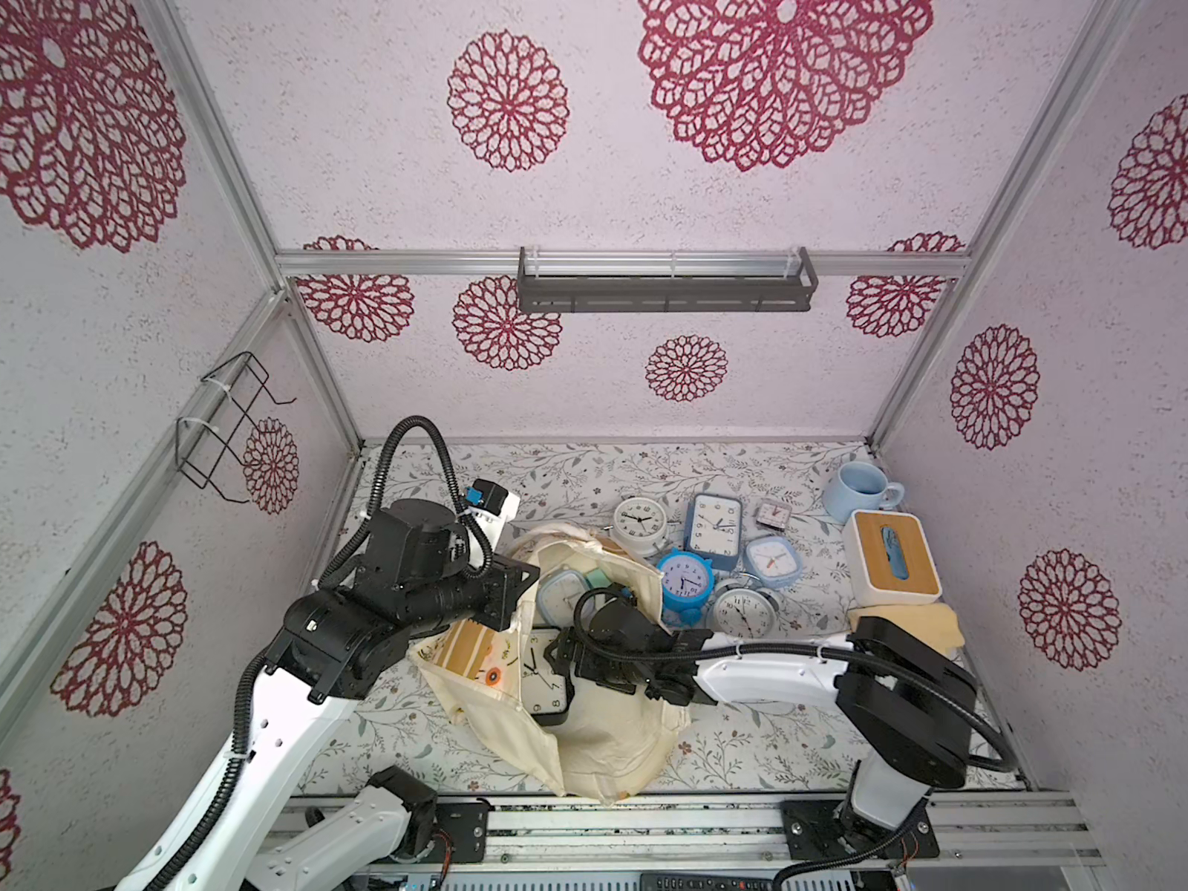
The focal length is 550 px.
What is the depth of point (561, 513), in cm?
111.5
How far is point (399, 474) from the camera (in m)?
1.183
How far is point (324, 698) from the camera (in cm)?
40.8
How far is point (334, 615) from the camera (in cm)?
43.6
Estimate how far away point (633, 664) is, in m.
0.669
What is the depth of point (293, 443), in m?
1.038
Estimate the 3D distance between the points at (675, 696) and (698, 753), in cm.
24.6
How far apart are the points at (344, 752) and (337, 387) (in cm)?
70.6
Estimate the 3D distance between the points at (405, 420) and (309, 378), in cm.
75.1
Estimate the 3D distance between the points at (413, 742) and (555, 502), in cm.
50.3
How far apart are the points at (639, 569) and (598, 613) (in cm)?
8.0
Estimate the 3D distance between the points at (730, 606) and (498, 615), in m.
0.506
